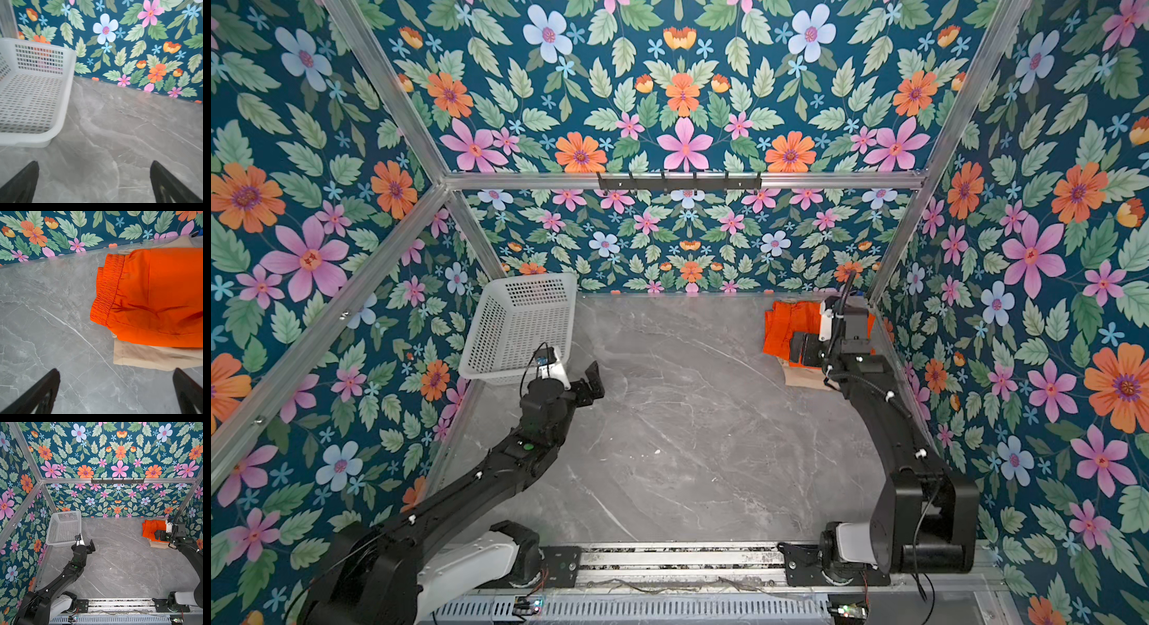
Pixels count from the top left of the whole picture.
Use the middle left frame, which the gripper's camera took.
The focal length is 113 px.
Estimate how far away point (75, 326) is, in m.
0.32
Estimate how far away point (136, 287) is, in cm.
25.9
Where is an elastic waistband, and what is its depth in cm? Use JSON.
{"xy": [108, 290], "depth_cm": 27.2}
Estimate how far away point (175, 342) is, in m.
0.21
